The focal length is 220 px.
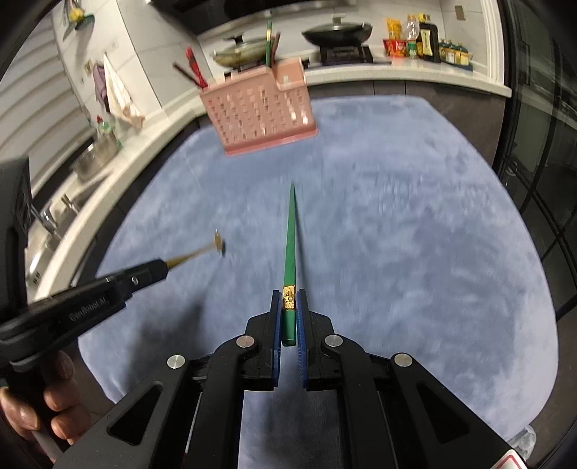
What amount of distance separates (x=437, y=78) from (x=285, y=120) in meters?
0.649

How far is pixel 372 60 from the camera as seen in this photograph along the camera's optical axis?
2.066 ft

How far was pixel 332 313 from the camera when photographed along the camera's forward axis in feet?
0.585

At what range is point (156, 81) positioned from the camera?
2.152ft

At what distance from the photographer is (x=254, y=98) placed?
0.324 m

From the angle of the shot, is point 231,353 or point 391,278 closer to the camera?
point 231,353

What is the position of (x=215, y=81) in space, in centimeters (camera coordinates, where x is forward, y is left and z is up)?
(110.1, 45.4, 96.0)

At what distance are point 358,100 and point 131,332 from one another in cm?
64.9

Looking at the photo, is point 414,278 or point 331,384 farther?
point 414,278

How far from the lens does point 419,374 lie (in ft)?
0.167

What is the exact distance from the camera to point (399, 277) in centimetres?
18.1

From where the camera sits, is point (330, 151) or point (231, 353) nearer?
point (231, 353)

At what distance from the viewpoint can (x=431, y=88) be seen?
0.554m

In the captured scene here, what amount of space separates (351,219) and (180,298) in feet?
0.697

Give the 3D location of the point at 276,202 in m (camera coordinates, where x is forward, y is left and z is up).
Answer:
(0.288, 0.015, 0.042)

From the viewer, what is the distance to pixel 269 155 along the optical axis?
0.374 metres

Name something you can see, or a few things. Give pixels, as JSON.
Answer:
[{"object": "green chopstick", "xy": [289, 246]}]

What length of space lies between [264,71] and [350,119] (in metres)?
0.200
